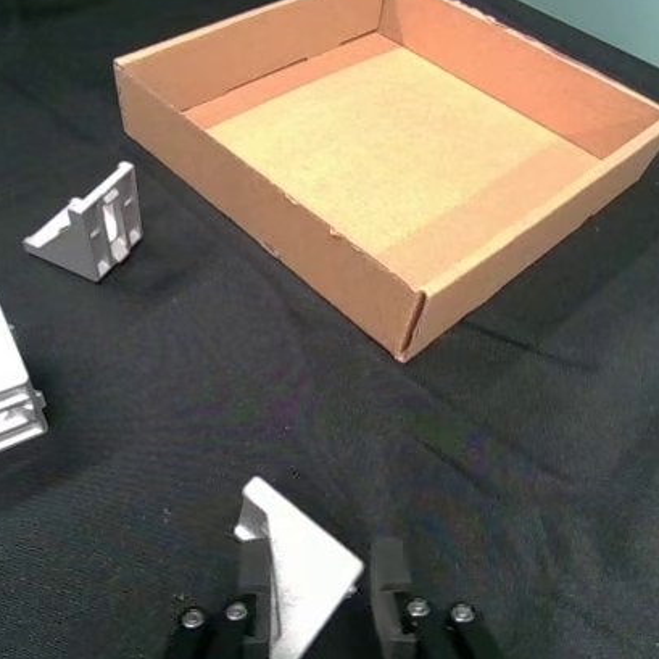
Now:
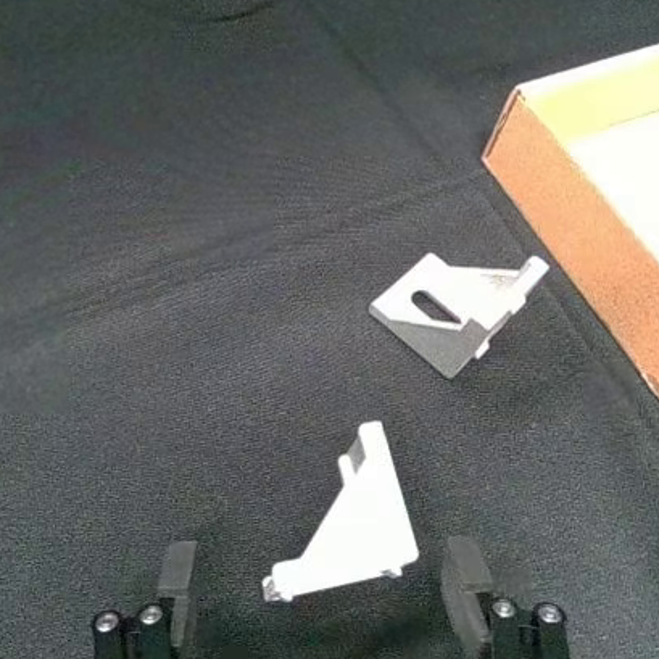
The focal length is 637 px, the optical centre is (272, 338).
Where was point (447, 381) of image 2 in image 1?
[97, 285]
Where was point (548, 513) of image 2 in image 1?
[190, 355]
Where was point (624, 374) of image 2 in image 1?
[248, 249]
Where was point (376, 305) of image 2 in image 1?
[27, 241]
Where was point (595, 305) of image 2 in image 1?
[220, 207]
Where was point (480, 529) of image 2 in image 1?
[132, 380]
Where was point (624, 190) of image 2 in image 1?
[243, 129]
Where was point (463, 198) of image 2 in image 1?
[110, 160]
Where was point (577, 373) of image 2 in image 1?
[210, 256]
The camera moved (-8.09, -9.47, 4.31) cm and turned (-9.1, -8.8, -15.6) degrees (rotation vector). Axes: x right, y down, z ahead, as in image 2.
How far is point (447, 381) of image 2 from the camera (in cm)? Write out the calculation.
Match in image 1: (97, 285)
Lens distortion: small
With the camera's turn undone = (97, 285) rotated by (9.1, 8.8, 15.6) degrees = (228, 152)
Parallax in y = 152 - 381 = -229 px
Pixels from centre = 152 - 338 = -186 px
Depth = (focal length * move down - pixels from centre * move ahead) / parallax = (637 * (-9.47) - (-186) * 4.31) / (-229) = (-6032.39 - (-801.66)) / (-229) = -5230.73 / (-229) = 22.8 cm
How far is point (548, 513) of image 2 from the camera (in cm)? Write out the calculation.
Match in image 1: (190, 355)
Lens distortion: small
With the camera's turn undone = (190, 355) rotated by (9.1, 8.8, 15.6) degrees = (299, 245)
Parallax in y = 245 - 513 = -268 px
Pixels from centre = 245 - 338 = -93 px
Depth = (focal length * move down - pixels from centre * move ahead) / parallax = (637 * (-9.47) - (-93) * 4.31) / (-268) = (-6032.39 - (-400.83)) / (-268) = -5631.56 / (-268) = 21.0 cm
